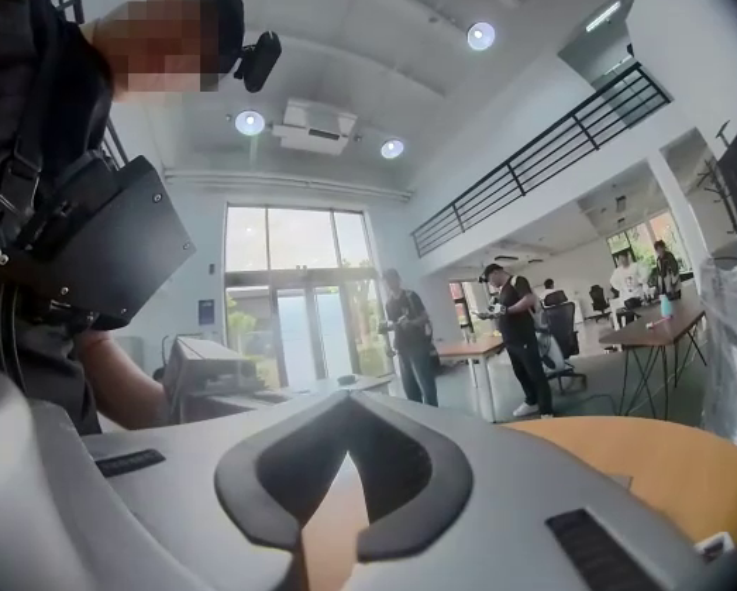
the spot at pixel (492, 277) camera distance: 105.8in
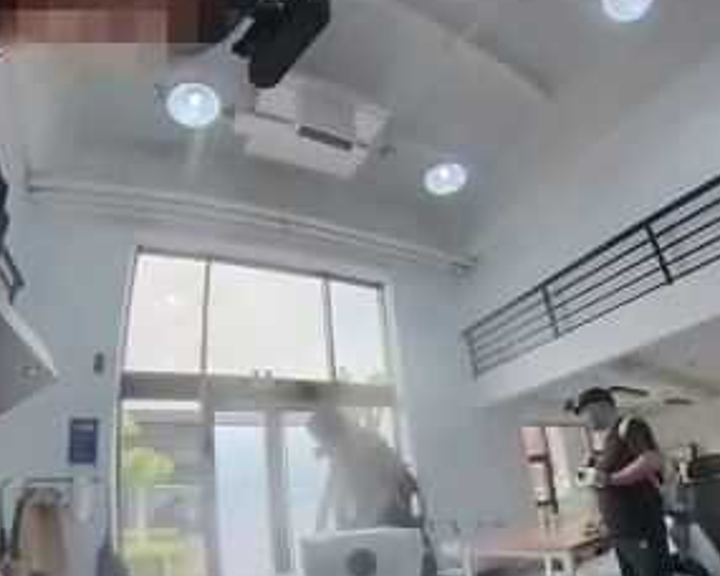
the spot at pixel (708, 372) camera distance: 223.2in
